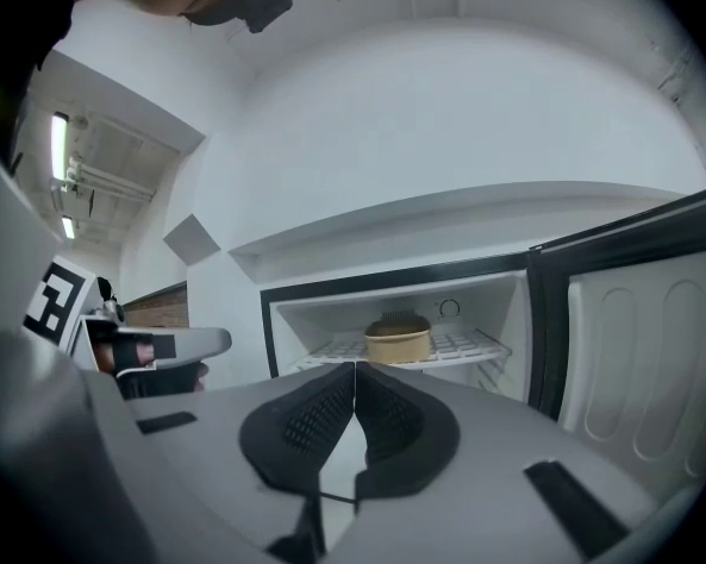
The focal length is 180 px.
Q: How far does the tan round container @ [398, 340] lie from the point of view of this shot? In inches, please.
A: 10.0
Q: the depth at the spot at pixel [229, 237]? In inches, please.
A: 28.7
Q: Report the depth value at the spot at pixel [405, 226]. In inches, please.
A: 25.0
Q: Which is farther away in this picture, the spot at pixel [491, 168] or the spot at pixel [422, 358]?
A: spot at pixel [491, 168]
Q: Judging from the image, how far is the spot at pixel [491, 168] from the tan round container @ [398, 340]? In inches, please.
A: 22.7
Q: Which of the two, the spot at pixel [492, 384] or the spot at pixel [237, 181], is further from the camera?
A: spot at pixel [237, 181]
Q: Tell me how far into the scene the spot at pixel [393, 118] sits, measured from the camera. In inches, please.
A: 20.0
